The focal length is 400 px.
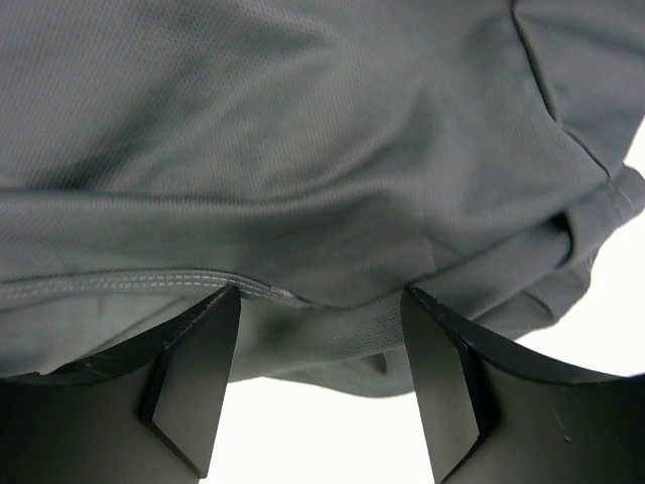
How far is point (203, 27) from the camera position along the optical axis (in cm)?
12.0

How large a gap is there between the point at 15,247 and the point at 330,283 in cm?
11.0

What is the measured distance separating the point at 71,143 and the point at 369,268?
0.109 m

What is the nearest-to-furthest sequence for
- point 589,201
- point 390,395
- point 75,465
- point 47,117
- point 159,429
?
point 75,465 → point 159,429 → point 47,117 → point 589,201 → point 390,395

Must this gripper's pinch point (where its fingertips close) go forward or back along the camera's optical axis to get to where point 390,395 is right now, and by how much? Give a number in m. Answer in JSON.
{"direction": "forward", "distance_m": 0.030}

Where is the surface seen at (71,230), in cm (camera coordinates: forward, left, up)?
(13.2, 8.3, 0.3)

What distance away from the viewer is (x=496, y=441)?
67 millimetres

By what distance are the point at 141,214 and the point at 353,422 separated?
0.137m

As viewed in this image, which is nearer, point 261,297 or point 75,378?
point 75,378

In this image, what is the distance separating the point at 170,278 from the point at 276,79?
3.19 inches

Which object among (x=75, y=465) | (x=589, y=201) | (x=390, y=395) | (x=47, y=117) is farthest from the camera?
(x=390, y=395)

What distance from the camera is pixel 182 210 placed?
0.436ft

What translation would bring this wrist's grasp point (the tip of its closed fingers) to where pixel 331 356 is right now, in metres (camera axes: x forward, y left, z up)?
(0.008, -0.005, -0.025)

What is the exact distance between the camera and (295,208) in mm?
137

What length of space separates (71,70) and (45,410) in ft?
0.358

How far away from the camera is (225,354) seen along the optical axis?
13.2cm

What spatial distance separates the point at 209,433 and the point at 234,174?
0.080 meters

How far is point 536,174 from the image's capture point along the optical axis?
14.0cm

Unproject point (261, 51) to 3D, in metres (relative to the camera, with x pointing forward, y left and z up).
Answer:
(0.125, 0.018, 0.059)

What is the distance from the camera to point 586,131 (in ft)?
0.471

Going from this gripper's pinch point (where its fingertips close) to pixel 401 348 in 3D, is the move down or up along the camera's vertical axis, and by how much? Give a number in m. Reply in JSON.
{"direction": "down", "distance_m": 0.024}

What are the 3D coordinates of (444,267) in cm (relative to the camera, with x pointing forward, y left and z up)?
(14.8, -4.7, -1.0)

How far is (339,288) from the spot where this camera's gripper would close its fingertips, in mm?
8

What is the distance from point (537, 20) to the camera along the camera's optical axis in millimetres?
139

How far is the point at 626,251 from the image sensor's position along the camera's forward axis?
173 millimetres

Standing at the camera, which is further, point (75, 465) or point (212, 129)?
point (212, 129)

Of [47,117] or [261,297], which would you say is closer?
[47,117]
